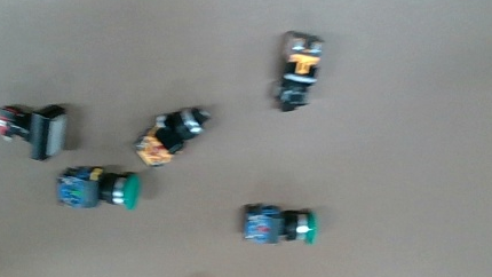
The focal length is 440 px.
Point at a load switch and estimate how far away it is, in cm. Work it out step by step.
Location: (79, 188)
Edges: (57, 186), (139, 188)
Size in the image = √((139 − 57)² + (188 − 186)²) = 82 px
True size ≈ 8.3 cm
Depth = focal length × true size ÷ size in the image = 440 × 8.3 ÷ 82 = 44.5 cm
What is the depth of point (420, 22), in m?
0.438
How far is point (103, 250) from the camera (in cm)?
51.7
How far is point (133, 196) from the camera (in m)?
0.467
